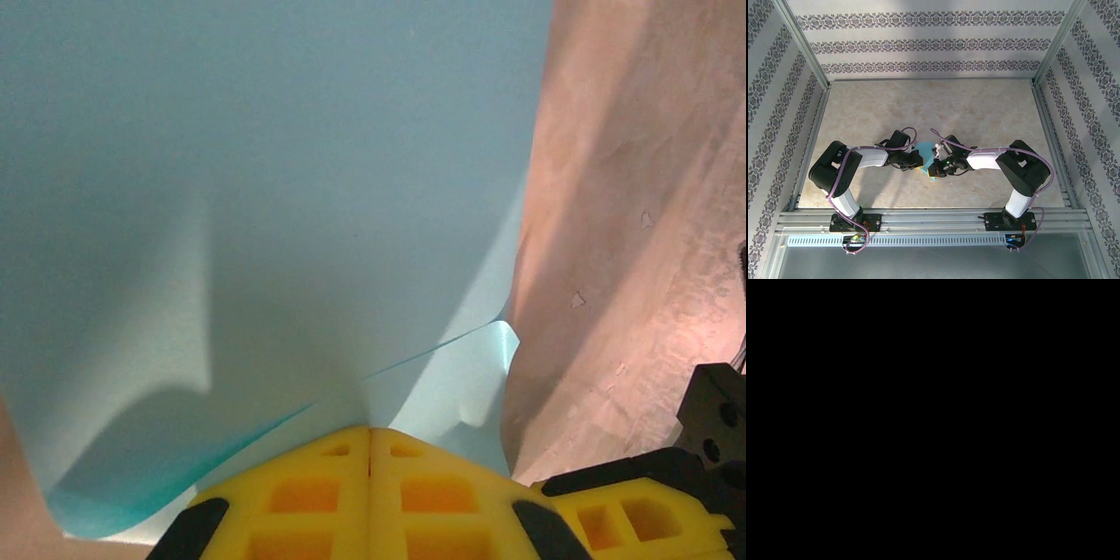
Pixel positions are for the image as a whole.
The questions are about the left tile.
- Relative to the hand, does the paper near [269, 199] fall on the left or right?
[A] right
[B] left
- B
